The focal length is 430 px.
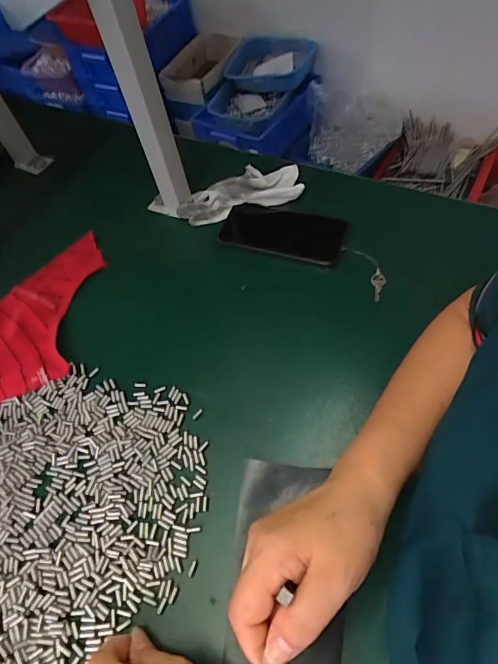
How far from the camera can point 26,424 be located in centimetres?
47.5

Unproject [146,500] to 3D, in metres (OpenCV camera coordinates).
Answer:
(-0.098, 0.163, 0.416)

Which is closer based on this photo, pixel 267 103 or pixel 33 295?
pixel 33 295

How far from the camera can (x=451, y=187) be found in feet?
4.534

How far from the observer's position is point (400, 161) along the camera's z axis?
4.742 feet

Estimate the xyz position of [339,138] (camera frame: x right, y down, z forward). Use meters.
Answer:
(0.306, -0.653, 1.454)

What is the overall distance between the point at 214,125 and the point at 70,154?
2.137ft

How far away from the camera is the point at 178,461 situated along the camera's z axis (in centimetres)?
43.2

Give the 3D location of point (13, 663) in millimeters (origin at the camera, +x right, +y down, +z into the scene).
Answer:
(-196, 276, 360)

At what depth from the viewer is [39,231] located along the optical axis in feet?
2.651

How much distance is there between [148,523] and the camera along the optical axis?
0.405 m

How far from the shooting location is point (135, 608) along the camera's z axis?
371mm

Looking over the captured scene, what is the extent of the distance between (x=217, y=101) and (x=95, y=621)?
4.982 feet

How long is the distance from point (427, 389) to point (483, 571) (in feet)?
0.491

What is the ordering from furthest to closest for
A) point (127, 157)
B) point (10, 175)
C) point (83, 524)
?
1. point (127, 157)
2. point (10, 175)
3. point (83, 524)

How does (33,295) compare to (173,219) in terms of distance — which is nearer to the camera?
(33,295)

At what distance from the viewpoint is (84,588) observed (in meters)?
0.384

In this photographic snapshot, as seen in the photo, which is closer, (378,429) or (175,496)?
(378,429)

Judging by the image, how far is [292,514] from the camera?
276mm

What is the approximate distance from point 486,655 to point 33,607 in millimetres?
359

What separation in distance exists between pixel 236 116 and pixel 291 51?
1.063 ft

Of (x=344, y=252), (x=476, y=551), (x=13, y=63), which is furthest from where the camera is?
(x=13, y=63)

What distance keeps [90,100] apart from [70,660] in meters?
1.575
